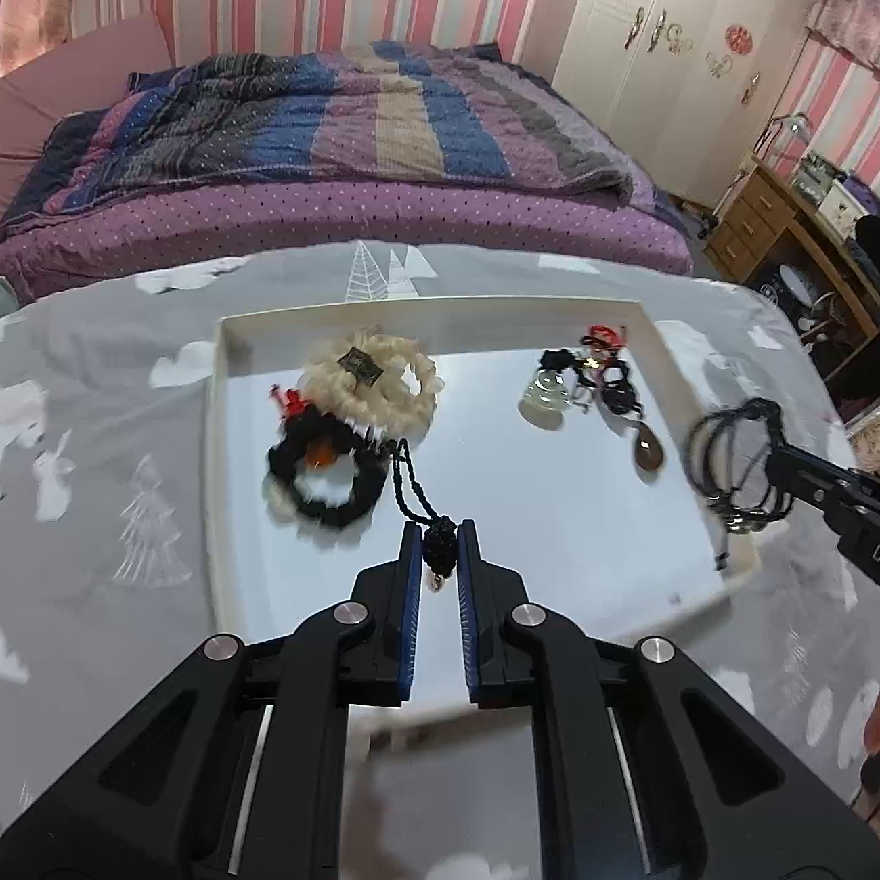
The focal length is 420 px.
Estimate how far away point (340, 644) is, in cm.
7.0
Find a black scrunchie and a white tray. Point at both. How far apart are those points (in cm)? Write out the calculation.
Black scrunchie: at (311, 426), depth ≈ 22.3 cm
White tray: at (612, 548), depth ≈ 24.3 cm
Difference in the image plane ≈ 19.6 cm
Depth difference = 24.3 − 22.3 = 2.0 cm
Distance = √(difference in the image plane² + depth difference²) = √(19.6² + 2.0²) = 19.7 cm
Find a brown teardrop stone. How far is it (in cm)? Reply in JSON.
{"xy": [646, 444], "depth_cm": 27.5}
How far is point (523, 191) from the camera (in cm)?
89.3
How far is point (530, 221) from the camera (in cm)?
89.1
